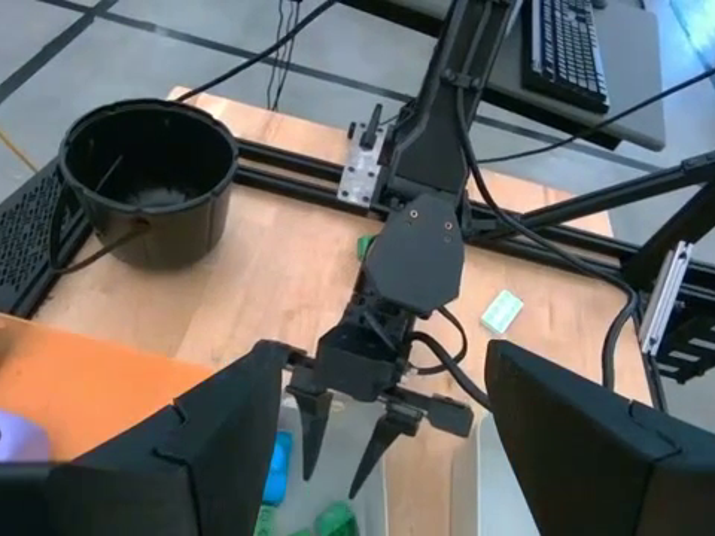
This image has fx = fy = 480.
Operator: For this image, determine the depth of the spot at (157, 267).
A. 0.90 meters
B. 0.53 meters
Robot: B.
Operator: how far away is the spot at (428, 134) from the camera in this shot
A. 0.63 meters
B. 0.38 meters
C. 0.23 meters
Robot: B.
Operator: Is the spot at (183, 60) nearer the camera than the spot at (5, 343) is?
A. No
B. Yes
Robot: A.
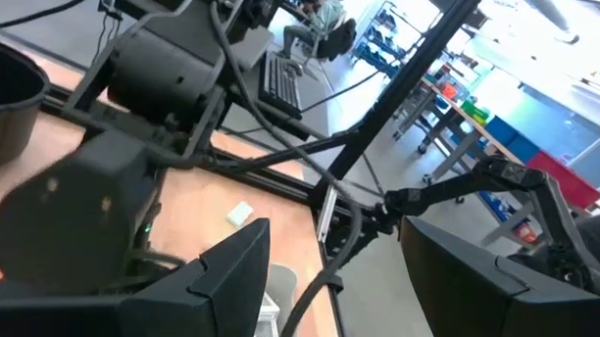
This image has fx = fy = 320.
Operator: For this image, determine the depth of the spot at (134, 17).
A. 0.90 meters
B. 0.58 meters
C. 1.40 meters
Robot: A.
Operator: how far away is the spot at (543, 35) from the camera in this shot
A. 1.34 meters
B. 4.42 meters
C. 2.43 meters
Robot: B.
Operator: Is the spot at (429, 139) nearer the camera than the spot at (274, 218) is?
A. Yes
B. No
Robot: B.
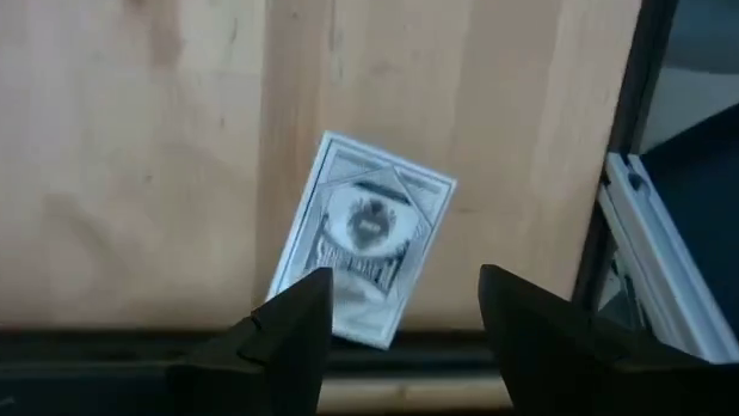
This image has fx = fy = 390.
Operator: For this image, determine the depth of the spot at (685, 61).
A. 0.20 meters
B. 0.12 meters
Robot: A.
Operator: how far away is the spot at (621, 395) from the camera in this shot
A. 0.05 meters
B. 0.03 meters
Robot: A.
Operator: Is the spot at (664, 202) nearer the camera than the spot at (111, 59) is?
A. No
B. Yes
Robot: A.
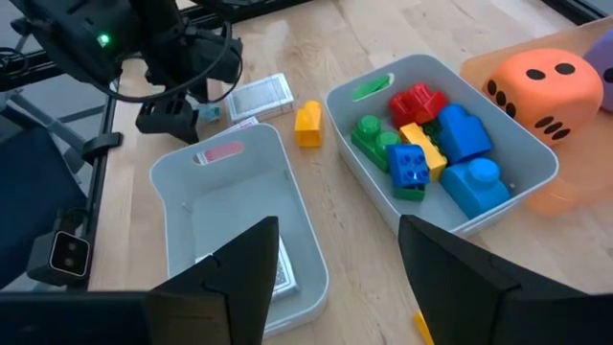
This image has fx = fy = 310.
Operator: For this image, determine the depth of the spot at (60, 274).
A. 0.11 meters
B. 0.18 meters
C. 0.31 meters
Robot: C.
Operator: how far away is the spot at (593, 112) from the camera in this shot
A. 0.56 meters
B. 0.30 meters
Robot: B.
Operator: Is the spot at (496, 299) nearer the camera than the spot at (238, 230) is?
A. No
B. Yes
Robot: B.
